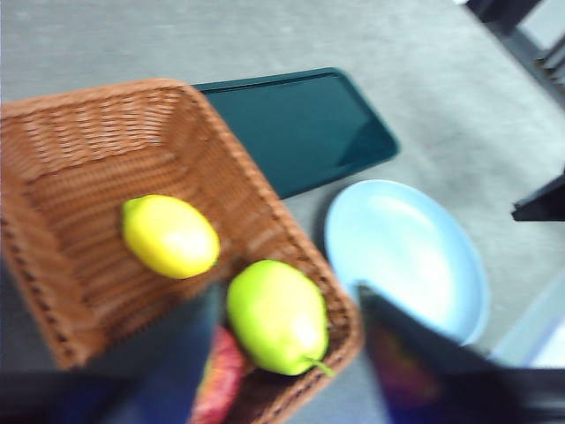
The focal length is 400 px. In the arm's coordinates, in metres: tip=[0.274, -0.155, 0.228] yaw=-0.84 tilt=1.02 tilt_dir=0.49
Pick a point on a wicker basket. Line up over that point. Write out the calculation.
Wicker basket: at (79, 132)
Where the gripper would land: (185, 408)
Gap right in the picture ≈ -0.125 m
Gap up in the picture ≈ 0.201 m
Picture right, in the arm's axes = (cos(yaw), sin(yaw)) = (cos(-0.84), sin(-0.84)) = (0.667, -0.745)
Picture up, in the arm's axes = (-sin(yaw), cos(yaw)) = (0.745, 0.667)
Move = gap right * picture right + gap up * picture up = -0.125 * (0.667, -0.745) + 0.201 * (0.745, 0.667) = (0.066, 0.227) m
Goal = tip + move = (0.274, -0.155) + (0.066, 0.227) = (0.340, 0.072) m
Distance to move = sqrt(0.066^2 + 0.227^2) = 0.236 m
Already lined up (within 0.02 m)? 0.236 >= 0.02, so no
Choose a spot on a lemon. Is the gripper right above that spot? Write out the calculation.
Lemon: at (169, 237)
Where the gripper would land: (185, 408)
Gap right in the picture ≈ -0.037 m
Gap up in the picture ≈ 0.103 m
Picture right, in the arm's axes = (cos(yaw), sin(yaw)) = (cos(-0.84), sin(-0.84)) = (0.667, -0.745)
Picture up, in the arm's axes = (-sin(yaw), cos(yaw)) = (0.745, 0.667)
Move = gap right * picture right + gap up * picture up = -0.037 * (0.667, -0.745) + 0.103 * (0.745, 0.667) = (0.052, 0.096) m
Goal = tip + move = (0.274, -0.155) + (0.052, 0.096) = (0.326, -0.059) m
Distance to move = sqrt(0.052^2 + 0.096^2) = 0.109 m
Lined up (within 0.02 m)? 0.109 >= 0.02, so no
